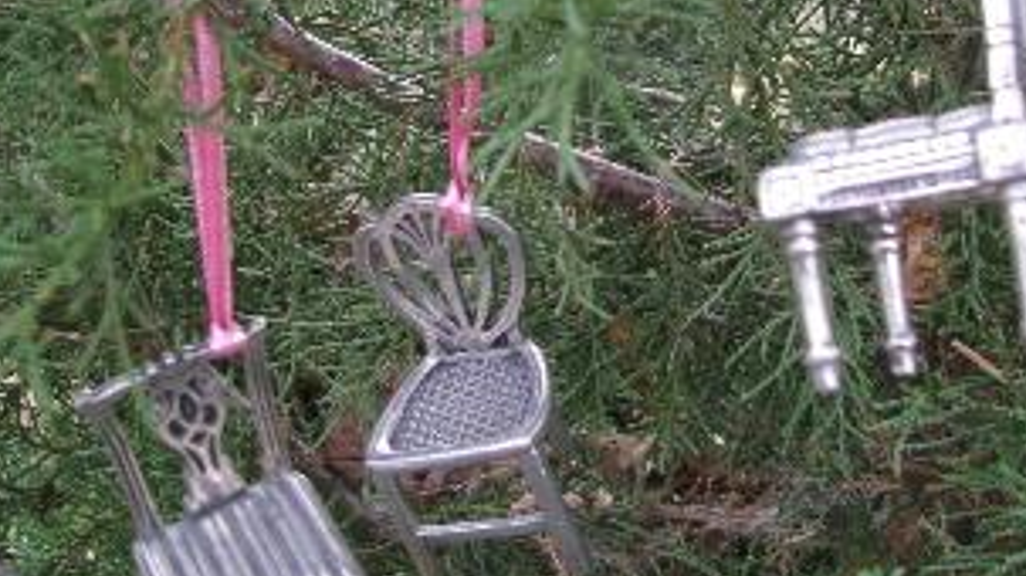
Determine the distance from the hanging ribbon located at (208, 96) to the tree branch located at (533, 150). 58mm.
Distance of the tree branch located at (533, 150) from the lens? 406mm.
